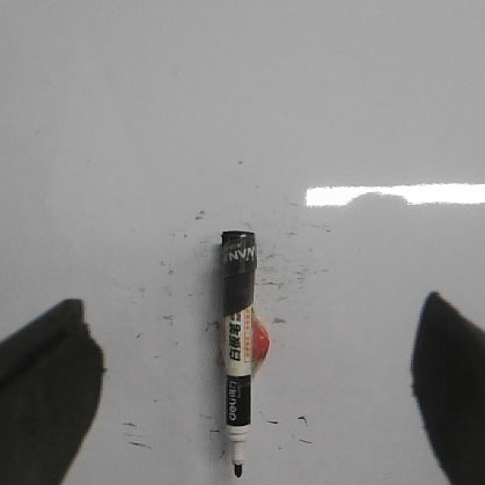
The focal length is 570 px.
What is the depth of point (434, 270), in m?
0.350
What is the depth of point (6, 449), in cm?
8.1
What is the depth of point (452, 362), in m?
0.103
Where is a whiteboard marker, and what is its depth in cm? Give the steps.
Position in the image: (239, 243)
Edges: (239, 232), (239, 475)
Size in the image = 475 − 232 = 243 px
Real size ≈ 14.0 cm
Distance = focal length × real size / size in the image = 570 × 14.0 / 243 = 32.8 cm
